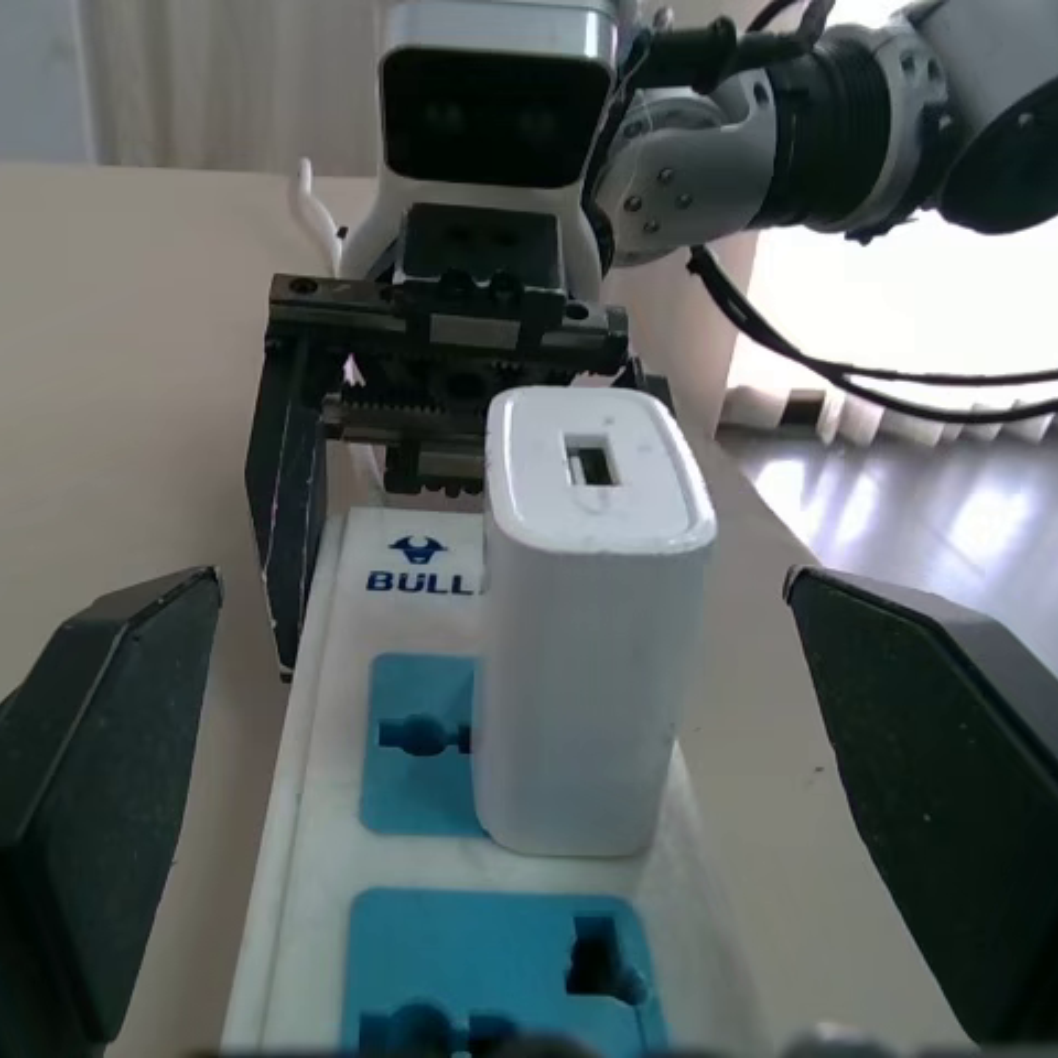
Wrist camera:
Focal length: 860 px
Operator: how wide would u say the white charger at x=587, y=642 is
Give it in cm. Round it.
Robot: 2cm.
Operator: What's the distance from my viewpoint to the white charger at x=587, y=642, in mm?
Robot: 93mm.
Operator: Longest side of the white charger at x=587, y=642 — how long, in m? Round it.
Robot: 0.06m.
